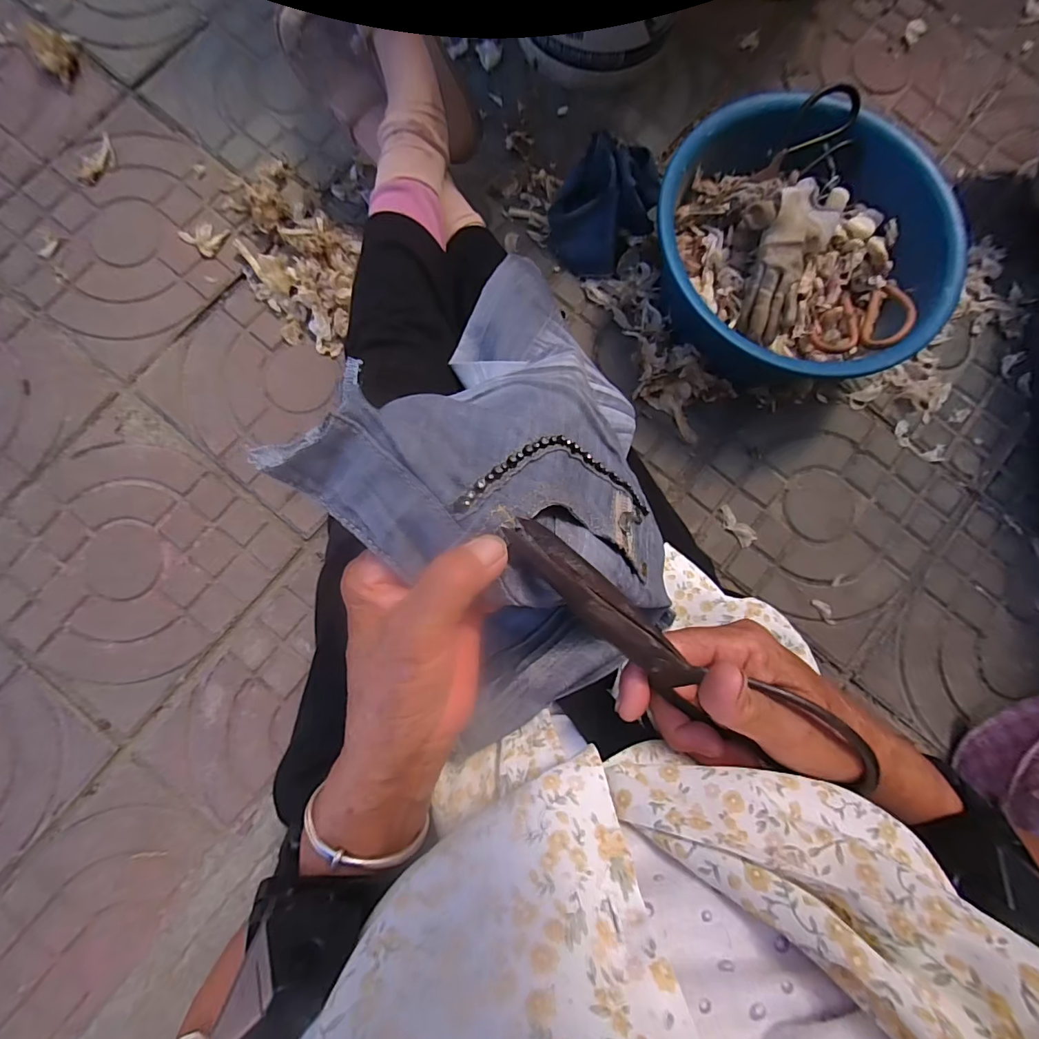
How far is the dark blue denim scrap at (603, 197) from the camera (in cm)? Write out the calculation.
Endpoints: (646, 148), (569, 271)
Real size ≈ 18.7 cm
Apparent size = √((646 - 569)² + (271 - 148)²) = 145 px
Focal length ≈ 470 px
Depth = focal length × real size / apparent size = 470 × 18.7 / 145 = 60.6 cm
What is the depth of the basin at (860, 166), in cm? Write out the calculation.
Endpoints: (658, 238), (968, 238)
Real size ≈ 37.1 cm
Apparent size = 968 - 658 = 310 px
Depth = focal length × real size / apparent size = 470 × 37.1 / 310 = 56.2 cm
